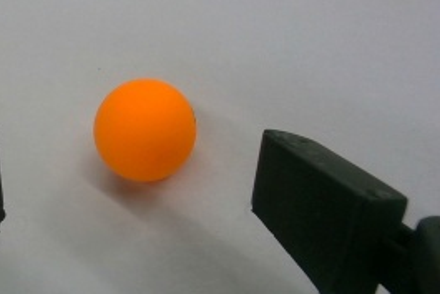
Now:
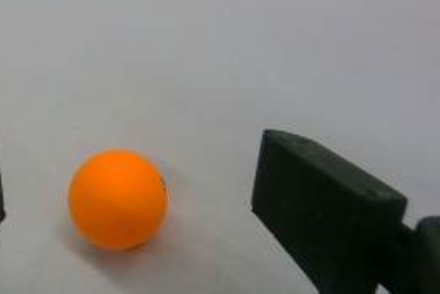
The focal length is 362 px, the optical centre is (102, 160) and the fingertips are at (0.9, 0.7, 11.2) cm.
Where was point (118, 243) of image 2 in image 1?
[144, 176]
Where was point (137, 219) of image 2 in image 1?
[163, 153]
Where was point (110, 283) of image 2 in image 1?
[134, 217]
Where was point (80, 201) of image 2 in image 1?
[105, 135]
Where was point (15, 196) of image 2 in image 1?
[38, 136]
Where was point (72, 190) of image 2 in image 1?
[97, 123]
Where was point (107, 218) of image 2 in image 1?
[132, 152]
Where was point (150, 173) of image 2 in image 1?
[178, 106]
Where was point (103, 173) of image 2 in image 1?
[130, 106]
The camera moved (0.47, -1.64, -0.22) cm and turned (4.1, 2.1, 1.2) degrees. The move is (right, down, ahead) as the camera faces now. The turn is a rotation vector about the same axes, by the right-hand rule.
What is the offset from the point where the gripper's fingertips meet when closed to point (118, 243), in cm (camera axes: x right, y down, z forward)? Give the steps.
Same point in image 1: (144, 176)
Lens distortion: small
With the camera's turn undone = (144, 176) rotated by (-4.1, -2.1, -1.2) degrees = (131, 201)
Disparity in y = 201 − 243 = -42 px
Pixels from centre = 201 − 160 = 41 px
Depth = (focal length × move down − pixels from centre × move ahead) / disparity = (362 × (-1.64) − 41 × (-0.22)) / (-42) = (-593.68 − (-9.02)) / (-42) = -584.66 / (-42) = 13.9 cm
Right of the camera = (x − centre x) × depth / focal length = (118 − 102) × 13.9 / 362 = 0.6 cm
Down from the camera = (y − centre y) × depth / focal length = (243 − 160) × 13.9 / 362 = 3.2 cm
Offset = (right, down, depth) − fingertips = (0.6, 3.2, 13.9) − (0.9, 0.7, 11.2) = (-0.3, 2.5, 2.7) cm
Between the fingers? no
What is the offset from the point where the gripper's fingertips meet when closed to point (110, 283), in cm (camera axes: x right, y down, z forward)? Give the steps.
Same point in image 1: (134, 217)
Lens distortion: small
With the camera's turn undone = (134, 217) rotated by (-4.1, -2.1, -1.2) degrees = (122, 243)
Disparity in y = 243 − 283 = -40 px
Pixels from centre = 243 − 160 = 83 px
Depth = (focal length × move down − pixels from centre × move ahead) / disparity = (362 × (-1.64) − 83 × (-0.22)) / (-40) = (-593.68 − (-18.26)) / (-40) = -575.42 / (-40) = 14.4 cm
Right of the camera = (x − centre x) × depth / focal length = (110 − 102) × 14.4 / 362 = 0.3 cm
Down from the camera = (y − centre y) × depth / focal length = (283 − 160) × 14.4 / 362 = 4.9 cm
Offset = (right, down, depth) − fingertips = (0.3, 4.9, 14.4) − (0.9, 0.7, 11.2) = (-0.6, 4.2, 3.2) cm
Between the fingers? no
